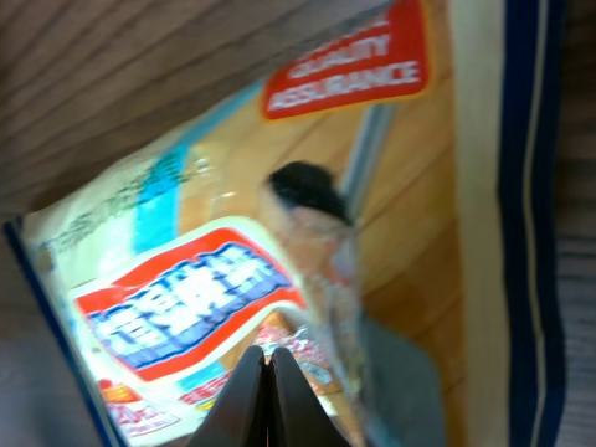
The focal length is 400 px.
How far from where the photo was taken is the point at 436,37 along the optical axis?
0.09 m

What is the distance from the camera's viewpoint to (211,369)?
140 mm

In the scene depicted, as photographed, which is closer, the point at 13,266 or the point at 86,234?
the point at 86,234

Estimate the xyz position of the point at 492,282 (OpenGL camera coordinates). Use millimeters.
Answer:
(50, -15, -108)

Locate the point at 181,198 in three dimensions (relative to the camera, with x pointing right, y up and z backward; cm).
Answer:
(-3.4, 0.7, -11.5)

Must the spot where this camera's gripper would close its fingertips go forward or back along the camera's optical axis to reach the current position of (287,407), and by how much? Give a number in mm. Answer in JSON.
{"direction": "back", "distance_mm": 30}

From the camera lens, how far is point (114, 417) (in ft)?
0.56

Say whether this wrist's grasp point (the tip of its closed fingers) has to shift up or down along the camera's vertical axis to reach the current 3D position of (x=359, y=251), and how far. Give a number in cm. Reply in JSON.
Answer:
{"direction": "up", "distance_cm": 2.7}

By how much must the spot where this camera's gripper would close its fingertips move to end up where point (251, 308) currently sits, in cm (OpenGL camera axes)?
(-0.7, 0.8, -2.9)

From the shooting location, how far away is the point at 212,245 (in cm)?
11.7

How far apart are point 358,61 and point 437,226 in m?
0.04

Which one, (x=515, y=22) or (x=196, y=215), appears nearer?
(x=515, y=22)

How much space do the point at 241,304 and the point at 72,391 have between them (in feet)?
0.90

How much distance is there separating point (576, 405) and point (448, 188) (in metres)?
0.08

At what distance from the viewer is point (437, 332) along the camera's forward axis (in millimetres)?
114

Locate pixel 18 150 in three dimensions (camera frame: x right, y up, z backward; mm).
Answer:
(-132, 34, -178)

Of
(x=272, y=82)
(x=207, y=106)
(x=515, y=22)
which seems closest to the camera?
(x=515, y=22)

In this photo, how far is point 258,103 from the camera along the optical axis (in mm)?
103

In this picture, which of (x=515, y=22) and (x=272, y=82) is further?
(x=272, y=82)

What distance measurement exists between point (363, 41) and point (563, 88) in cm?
4.1

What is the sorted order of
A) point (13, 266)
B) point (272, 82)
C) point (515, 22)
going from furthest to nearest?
point (13, 266) → point (272, 82) → point (515, 22)

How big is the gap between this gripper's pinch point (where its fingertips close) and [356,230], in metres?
0.04

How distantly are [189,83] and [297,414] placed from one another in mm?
98

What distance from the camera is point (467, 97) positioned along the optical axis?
8.9 cm

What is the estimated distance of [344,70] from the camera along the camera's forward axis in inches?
3.64

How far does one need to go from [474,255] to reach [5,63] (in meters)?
0.18

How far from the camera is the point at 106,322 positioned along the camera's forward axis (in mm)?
143
